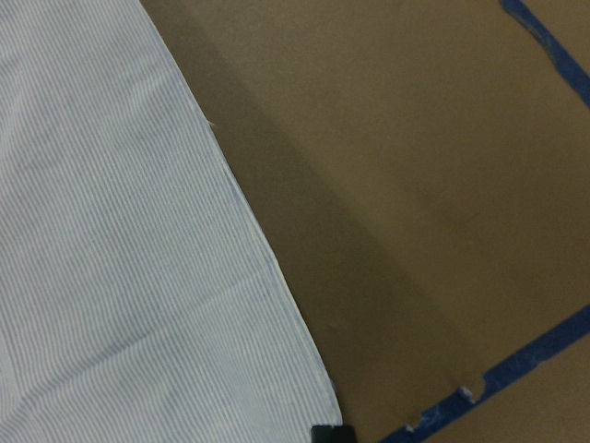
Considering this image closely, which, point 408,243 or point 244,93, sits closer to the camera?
point 408,243

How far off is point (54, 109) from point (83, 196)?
55 mm

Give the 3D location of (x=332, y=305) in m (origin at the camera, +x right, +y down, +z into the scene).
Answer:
(0.017, 0.041, 0.206)

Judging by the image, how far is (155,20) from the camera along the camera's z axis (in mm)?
242

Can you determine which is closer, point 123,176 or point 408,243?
point 408,243

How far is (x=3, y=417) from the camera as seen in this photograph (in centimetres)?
21.5

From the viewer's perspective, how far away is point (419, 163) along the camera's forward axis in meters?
0.210

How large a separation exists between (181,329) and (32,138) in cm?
13.6

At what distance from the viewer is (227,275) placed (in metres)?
0.212

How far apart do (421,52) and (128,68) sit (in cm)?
15.9

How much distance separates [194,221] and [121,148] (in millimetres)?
60

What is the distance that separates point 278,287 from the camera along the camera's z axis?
0.208 meters

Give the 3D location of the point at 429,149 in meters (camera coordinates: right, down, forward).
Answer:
(0.066, -0.035, 0.210)

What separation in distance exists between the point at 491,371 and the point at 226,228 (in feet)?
0.464

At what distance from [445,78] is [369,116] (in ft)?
0.139

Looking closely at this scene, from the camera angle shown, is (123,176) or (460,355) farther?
(123,176)

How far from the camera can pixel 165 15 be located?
0.242 meters

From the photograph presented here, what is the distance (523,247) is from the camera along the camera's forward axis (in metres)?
0.198

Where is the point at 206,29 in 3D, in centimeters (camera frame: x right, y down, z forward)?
(-5.0, -10.6, 23.7)

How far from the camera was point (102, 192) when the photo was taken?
0.751ft

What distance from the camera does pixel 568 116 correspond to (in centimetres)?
20.3
